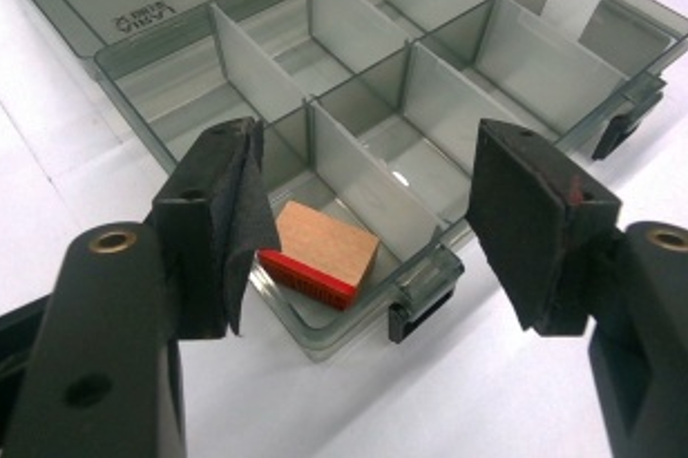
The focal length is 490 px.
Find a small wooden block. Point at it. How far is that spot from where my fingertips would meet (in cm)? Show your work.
Where the fingertips would meet: at (363, 169), depth ≈ 10.8 cm
Small wooden block: at (320, 264), depth ≈ 15.9 cm
Ahead = object depth − fingertip depth = 15.9 − 10.8 = 5.1 cm
Right of the fingertips ≈ -1.2 cm
Down from the fingertips ≈ 2.9 cm
Straight-line distance = √(ahead² + right² + down²) = √(5.1² + (-1.2)² + 2.9²) = 6.0 cm
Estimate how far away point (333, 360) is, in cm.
16.0
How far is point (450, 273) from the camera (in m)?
0.145
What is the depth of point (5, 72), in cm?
22.0
